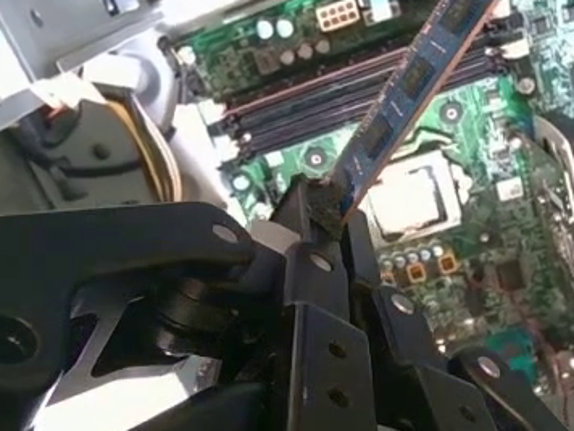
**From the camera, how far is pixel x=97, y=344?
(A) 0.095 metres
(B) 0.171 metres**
A

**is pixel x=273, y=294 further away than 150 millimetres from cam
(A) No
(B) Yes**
A

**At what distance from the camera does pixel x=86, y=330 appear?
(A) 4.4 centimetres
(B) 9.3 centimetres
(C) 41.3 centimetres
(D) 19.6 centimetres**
B

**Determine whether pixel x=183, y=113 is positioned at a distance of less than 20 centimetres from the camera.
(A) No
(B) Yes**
A

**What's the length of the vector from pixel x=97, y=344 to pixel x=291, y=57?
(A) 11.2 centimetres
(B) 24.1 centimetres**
B

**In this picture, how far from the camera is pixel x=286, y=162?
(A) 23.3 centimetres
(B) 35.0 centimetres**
B

